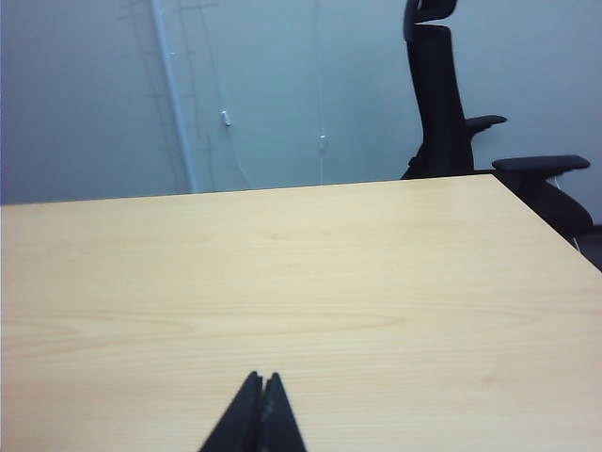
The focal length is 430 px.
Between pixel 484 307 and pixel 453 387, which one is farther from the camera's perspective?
pixel 484 307

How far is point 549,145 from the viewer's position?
1764mm

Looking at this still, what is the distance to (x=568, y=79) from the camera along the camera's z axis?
1.656 meters

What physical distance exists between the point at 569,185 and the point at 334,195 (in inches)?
61.76

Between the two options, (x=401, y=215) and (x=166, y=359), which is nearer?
(x=166, y=359)

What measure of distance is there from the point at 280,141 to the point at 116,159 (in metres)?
0.738

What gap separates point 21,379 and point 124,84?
1670 millimetres

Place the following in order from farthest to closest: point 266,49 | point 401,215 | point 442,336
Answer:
point 266,49 > point 401,215 > point 442,336

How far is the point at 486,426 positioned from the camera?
0.278m

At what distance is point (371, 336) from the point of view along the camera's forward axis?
1.202 feet

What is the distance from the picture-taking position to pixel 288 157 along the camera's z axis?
1.875m

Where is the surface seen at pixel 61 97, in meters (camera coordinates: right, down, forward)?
(-1.018, -0.529, 1.788)

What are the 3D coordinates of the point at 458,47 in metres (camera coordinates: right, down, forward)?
(0.577, -0.671, 1.630)

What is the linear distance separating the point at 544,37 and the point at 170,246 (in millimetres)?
1658

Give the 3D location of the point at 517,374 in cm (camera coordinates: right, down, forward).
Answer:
(15.5, 11.0, 31.6)

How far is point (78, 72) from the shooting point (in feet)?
5.749

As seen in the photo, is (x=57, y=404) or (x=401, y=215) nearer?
(x=57, y=404)

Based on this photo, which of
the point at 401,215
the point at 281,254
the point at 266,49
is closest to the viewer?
the point at 281,254

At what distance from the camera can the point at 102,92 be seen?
1788 mm

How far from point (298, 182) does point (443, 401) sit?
1652mm

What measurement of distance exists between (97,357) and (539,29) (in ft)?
5.945

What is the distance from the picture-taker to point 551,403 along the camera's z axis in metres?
0.290

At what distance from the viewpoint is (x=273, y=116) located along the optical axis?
181.1 cm
